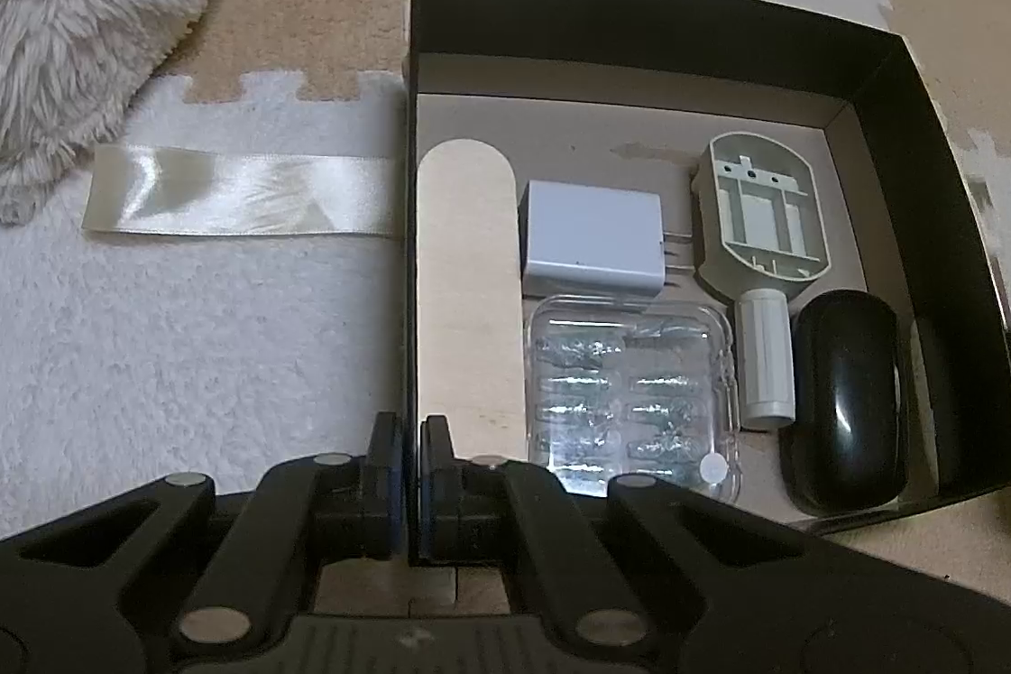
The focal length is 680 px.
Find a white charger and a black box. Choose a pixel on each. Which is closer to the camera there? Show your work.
White charger: pixel (590, 237), depth ≈ 21.0 cm
Black box: pixel (947, 191), depth ≈ 18.5 cm
Depths: 18.5 < 21.0
Closer to the camera: black box
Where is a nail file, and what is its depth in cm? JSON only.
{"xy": [470, 283], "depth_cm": 21.1}
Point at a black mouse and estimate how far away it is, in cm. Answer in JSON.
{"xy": [844, 400], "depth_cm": 18.8}
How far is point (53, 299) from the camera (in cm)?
21.7
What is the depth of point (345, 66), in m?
0.263
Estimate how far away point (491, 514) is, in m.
0.101
